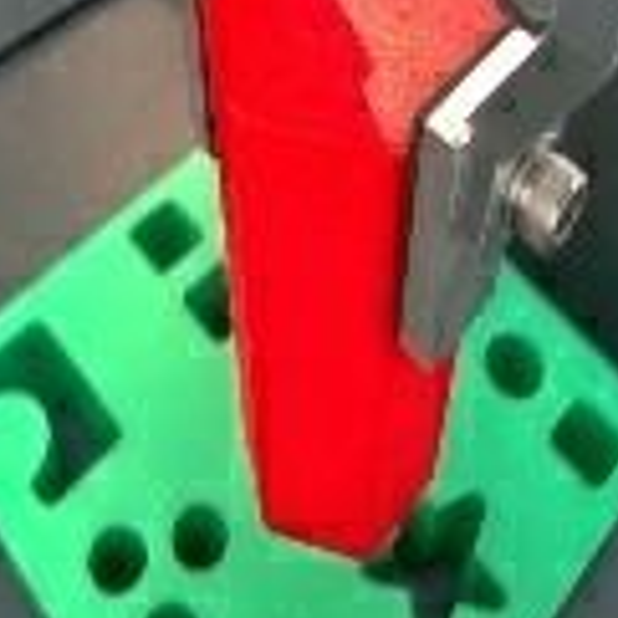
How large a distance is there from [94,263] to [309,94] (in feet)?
0.840

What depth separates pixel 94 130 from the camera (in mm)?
468

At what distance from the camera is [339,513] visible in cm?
17.5

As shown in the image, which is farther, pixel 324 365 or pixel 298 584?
pixel 298 584

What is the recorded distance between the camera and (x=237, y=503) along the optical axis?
31.3 centimetres

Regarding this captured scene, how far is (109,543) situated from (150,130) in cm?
21.8

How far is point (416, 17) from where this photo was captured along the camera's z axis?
137mm

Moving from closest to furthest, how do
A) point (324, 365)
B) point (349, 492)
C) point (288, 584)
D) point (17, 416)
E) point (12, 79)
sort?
point (324, 365) < point (349, 492) < point (288, 584) < point (17, 416) < point (12, 79)

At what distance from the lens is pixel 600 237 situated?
1.324 feet

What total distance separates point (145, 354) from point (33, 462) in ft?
0.188

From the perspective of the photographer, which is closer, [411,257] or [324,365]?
[411,257]

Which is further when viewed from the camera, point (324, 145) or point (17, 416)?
point (17, 416)

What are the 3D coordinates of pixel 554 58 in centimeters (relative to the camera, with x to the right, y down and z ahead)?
(3.2, -2.5, 10.7)

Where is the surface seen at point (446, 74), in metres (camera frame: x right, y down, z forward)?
(0.022, -0.028, 0.127)

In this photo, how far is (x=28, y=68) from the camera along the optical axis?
488 mm

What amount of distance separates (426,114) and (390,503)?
0.260 ft

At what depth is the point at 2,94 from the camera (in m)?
0.476

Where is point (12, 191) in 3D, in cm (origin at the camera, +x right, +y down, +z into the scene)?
(-16.5, -4.9, 44.3)

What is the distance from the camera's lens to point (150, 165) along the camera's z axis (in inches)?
18.03

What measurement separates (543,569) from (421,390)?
17.7 cm

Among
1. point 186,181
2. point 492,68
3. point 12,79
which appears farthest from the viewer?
point 12,79

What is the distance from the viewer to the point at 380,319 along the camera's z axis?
140 millimetres

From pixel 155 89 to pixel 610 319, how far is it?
0.915 ft
